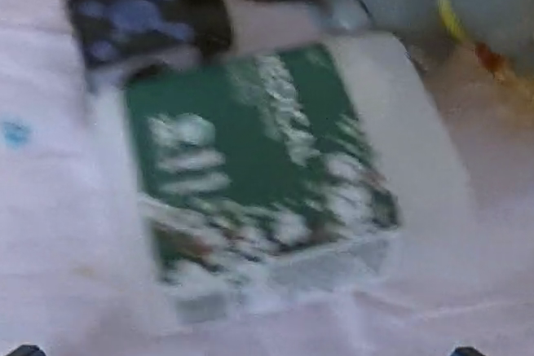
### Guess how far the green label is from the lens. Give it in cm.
13.0 cm

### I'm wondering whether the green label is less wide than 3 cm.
no

